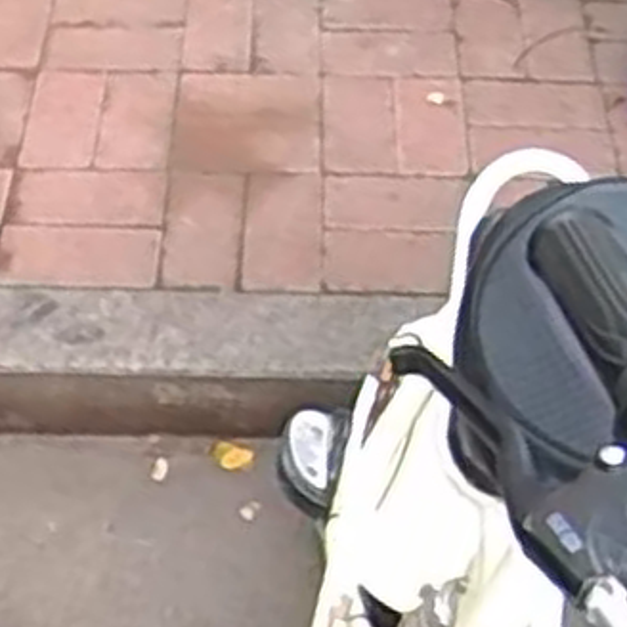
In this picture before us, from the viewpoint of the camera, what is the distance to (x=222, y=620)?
4.617 ft

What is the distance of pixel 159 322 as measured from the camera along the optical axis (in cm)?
151.5

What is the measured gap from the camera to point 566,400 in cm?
78.8

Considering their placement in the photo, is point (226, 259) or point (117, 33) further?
point (117, 33)

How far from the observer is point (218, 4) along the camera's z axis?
1830mm

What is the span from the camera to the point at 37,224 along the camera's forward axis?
1580 mm

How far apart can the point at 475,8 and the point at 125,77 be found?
1.717ft

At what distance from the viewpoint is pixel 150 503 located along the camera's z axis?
4.932 ft

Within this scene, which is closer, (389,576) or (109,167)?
(389,576)

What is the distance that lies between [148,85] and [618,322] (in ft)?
4.513

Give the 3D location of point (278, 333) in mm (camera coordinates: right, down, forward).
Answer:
(-41, 23, 1506)

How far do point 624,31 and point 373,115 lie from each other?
0.413 m

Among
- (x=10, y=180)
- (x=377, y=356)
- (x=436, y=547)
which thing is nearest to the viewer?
(x=436, y=547)

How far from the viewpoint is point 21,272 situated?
1536 mm

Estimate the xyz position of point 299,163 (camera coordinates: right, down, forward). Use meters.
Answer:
(-0.019, -0.194, 1.645)

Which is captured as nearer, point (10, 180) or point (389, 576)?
point (389, 576)

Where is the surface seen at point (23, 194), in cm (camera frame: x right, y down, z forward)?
(-36.8, -15.2, 163.3)

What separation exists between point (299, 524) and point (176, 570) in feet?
0.467

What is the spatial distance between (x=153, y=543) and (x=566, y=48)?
880 mm

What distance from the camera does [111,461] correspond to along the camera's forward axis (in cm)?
152.9

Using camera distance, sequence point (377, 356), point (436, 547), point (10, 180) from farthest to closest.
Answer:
point (10, 180), point (377, 356), point (436, 547)

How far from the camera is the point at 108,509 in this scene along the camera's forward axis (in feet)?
4.908

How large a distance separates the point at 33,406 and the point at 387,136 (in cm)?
56.4
